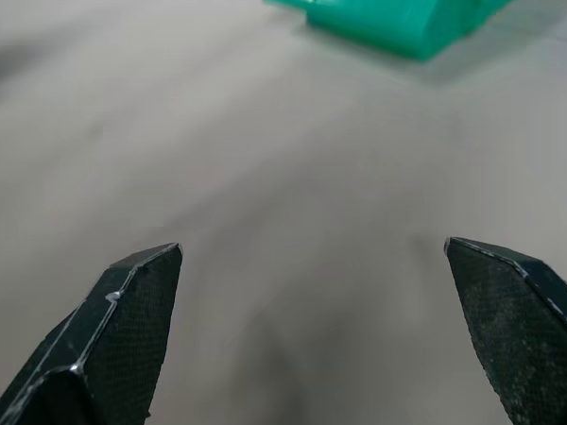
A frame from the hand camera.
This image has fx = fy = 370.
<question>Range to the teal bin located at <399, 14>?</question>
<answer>178 mm</answer>
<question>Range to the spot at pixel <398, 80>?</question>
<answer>185 mm</answer>
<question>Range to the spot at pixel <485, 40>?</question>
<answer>193 mm</answer>
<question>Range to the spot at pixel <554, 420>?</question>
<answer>62 mm</answer>
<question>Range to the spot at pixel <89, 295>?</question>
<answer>68 mm</answer>
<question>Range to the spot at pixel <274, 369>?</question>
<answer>106 mm</answer>
